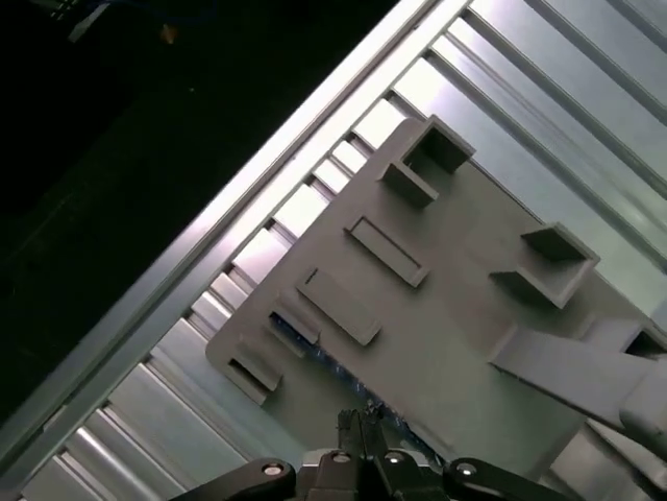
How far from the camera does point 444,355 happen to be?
264 millimetres

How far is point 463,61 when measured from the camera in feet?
0.93

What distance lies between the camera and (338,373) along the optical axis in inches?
10.14

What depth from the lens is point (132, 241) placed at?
3.488ft

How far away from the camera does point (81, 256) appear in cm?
105.9

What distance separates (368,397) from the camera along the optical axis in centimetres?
25.8

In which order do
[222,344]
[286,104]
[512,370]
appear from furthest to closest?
[286,104], [222,344], [512,370]

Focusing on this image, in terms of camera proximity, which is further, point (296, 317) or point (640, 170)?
point (640, 170)

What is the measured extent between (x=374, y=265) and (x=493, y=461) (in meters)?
0.15

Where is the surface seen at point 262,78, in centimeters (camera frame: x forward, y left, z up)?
(109.0, 18.5, 46.9)

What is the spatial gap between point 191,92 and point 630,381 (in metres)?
1.16

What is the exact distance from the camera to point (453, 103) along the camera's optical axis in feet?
0.92

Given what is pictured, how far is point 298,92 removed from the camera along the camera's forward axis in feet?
3.57

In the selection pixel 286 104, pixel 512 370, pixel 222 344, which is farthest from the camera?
pixel 286 104

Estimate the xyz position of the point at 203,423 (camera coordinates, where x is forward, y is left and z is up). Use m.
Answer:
(0.266, 0.083, -0.108)

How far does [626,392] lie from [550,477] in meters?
0.17

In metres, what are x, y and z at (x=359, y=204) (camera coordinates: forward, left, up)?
(0.268, -0.017, 0.034)

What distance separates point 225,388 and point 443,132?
20.7 cm

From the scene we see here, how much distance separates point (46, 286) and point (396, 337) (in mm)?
1109

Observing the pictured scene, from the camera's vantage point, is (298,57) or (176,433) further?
(298,57)

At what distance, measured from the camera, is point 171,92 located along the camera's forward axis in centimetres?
108.6

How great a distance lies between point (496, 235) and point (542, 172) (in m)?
0.06

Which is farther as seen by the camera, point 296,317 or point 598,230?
point 598,230
